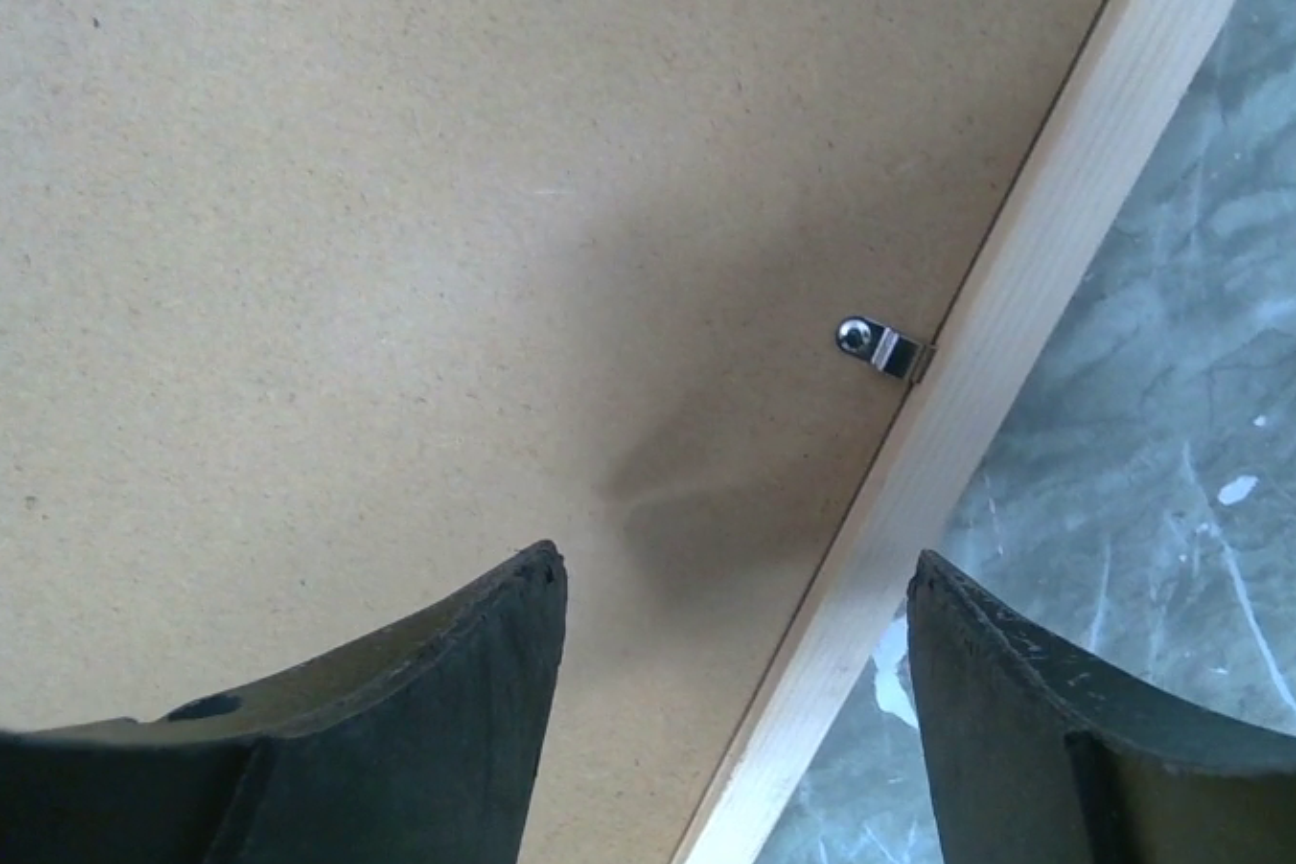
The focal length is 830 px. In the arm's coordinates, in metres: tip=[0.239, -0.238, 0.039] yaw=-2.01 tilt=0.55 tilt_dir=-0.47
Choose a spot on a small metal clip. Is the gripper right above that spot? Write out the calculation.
Small metal clip: at (900, 355)
Where the gripper would land: (738, 520)
Error right in the picture ≈ 0.030 m
Error up in the picture ≈ 0.035 m
Picture right, in the arm's axes = (cos(yaw), sin(yaw)) = (cos(-2.01), sin(-2.01)) = (-0.425, -0.905)
Picture up, in the arm's axes = (-sin(yaw), cos(yaw)) = (0.905, -0.425)
Move = error right × picture right + error up × picture up = 0.030 × (-0.425, -0.905) + 0.035 × (0.905, -0.425) = (0.019, -0.042) m
New position = tip + move = (0.239, -0.238) + (0.019, -0.042) = (0.258, -0.280) m
Distance to move = √(0.019² + (-0.042)²) = 0.046 m
Lined up (within 0.02 m)? 0.046 ≥ 0.02, so no
